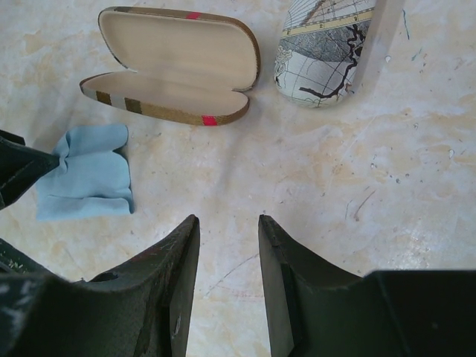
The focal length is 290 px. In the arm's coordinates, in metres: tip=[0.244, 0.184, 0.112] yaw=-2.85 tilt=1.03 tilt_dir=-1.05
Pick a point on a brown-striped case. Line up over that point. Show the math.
Brown-striped case: at (178, 66)
Going straight down, the gripper lands at: (274, 218)
Offset right in the image ≈ -0.092 m
Offset up in the image ≈ 0.147 m
Image right, in the arm's axes = (cos(yaw), sin(yaw)) = (cos(-2.85), sin(-2.85)) = (-0.958, -0.287)
Image up, in the arm's axes = (-sin(yaw), cos(yaw)) = (0.287, -0.958)
Move = offset right × image right + offset up × image up = -0.092 × (-0.958, -0.287) + 0.147 × (0.287, -0.958) = (0.130, -0.114) m
Target = tip + move = (0.244, 0.184) + (0.130, -0.114) = (0.374, 0.070) m
Distance to move = √(0.130² + (-0.114)²) = 0.173 m
Lined up before moving (within 0.02 m)? 0.173 ≥ 0.02, so no
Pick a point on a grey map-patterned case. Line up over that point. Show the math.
Grey map-patterned case: at (323, 48)
Going straight down, the gripper lands at: (274, 218)
Offset right in the image ≈ 0.046 m
Offset up in the image ≈ 0.120 m
Image right, in the arm's axes = (cos(yaw), sin(yaw)) = (cos(-2.85), sin(-2.85)) = (-0.958, -0.287)
Image up, in the arm's axes = (-sin(yaw), cos(yaw)) = (0.287, -0.958)
Move = offset right × image right + offset up × image up = 0.046 × (-0.958, -0.287) + 0.120 × (0.287, -0.958) = (-0.010, -0.128) m
Target = tip + move = (0.244, 0.184) + (-0.010, -0.128) = (0.234, 0.056) m
Distance to move = √((-0.010)² + (-0.128)²) = 0.128 m
Lined up before moving (within 0.02 m)? 0.128 ≥ 0.02, so no
